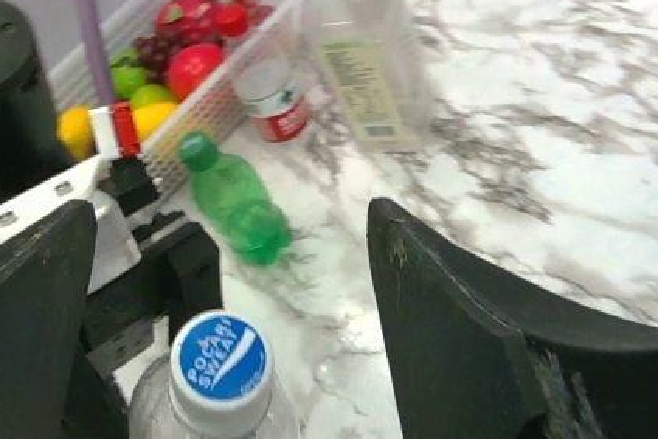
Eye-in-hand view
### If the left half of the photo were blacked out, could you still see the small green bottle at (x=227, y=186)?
no

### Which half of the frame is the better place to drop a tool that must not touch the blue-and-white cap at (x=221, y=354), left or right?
right

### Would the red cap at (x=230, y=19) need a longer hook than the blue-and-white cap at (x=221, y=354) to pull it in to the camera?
yes

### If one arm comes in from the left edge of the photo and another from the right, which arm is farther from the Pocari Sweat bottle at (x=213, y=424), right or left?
right

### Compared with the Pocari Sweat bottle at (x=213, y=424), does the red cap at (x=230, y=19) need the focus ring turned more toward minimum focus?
no

